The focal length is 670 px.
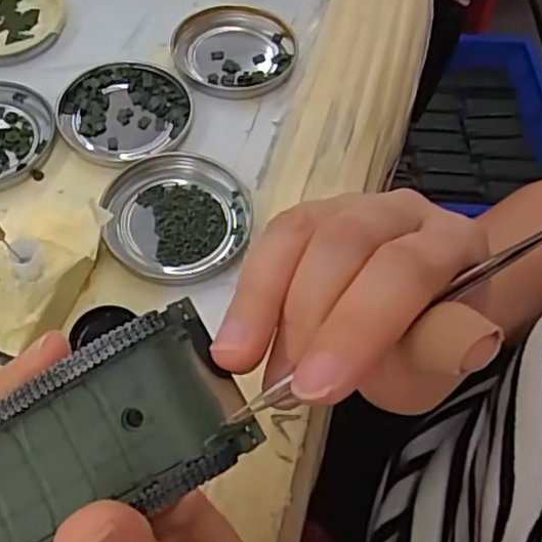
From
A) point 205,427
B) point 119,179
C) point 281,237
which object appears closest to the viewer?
point 205,427

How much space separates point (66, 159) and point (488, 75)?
963 mm

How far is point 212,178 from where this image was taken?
1.204ft

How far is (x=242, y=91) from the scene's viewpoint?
39.9 cm

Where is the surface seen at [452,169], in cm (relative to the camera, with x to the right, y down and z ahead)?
(27.3, -16.0, 105.1)

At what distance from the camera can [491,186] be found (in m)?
1.035

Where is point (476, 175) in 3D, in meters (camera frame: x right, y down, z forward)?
(0.308, -0.150, 1.048)

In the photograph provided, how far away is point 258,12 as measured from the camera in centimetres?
43.5

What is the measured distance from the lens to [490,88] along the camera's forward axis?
1153 mm

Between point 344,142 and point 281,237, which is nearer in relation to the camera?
point 281,237

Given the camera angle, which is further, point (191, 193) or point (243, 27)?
point (243, 27)

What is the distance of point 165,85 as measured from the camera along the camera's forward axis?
15.65 inches

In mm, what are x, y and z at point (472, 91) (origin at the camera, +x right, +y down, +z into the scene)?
(335, -307, 1146)

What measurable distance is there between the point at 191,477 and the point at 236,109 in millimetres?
278

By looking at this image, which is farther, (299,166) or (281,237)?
(299,166)

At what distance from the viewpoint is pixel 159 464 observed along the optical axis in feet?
0.560

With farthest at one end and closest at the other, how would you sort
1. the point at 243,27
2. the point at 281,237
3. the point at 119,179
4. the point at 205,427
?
1. the point at 243,27
2. the point at 119,179
3. the point at 281,237
4. the point at 205,427

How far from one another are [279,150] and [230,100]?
48 mm

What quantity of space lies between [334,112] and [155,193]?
12.0cm

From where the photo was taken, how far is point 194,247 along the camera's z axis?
0.344m

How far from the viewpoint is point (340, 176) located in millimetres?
383

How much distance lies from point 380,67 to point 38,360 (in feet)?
1.048

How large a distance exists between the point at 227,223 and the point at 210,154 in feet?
0.153
